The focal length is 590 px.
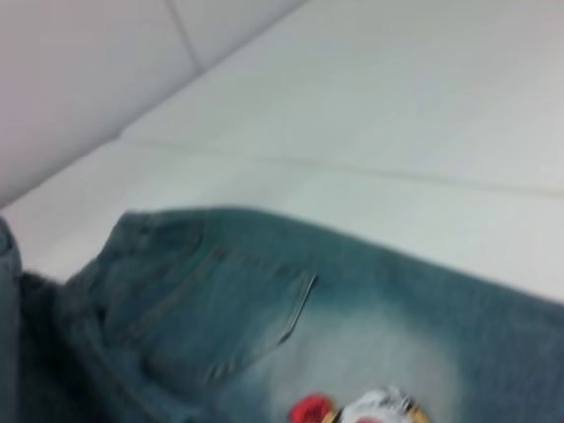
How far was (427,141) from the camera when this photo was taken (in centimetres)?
55.2

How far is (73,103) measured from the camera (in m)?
0.88

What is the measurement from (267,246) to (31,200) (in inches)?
18.67

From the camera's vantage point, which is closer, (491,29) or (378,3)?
(491,29)

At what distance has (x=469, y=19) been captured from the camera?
0.77 meters

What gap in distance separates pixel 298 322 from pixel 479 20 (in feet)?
1.72

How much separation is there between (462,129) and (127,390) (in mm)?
363

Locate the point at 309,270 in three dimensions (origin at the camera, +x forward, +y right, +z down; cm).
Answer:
(45.1, 2.1, 4.5)

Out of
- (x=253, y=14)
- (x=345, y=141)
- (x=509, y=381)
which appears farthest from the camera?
(x=253, y=14)

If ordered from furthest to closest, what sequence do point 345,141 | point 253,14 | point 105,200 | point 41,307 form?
point 253,14
point 105,200
point 345,141
point 41,307

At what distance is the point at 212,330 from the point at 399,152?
244 mm

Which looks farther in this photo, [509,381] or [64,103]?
[64,103]

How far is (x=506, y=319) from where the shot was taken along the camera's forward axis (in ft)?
1.12

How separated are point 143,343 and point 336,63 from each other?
0.51m

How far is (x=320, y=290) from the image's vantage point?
0.43 metres

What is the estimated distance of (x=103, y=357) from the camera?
1.440 feet

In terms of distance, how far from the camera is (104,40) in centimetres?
87.8

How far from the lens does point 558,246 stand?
379 mm

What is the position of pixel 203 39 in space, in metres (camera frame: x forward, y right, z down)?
(0.987, -0.130, -0.284)

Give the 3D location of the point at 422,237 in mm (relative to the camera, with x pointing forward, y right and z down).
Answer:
(438, 104, 19)

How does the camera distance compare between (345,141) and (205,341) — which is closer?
(205,341)

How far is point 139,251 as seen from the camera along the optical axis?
1.849 feet

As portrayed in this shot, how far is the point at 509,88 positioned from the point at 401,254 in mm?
255
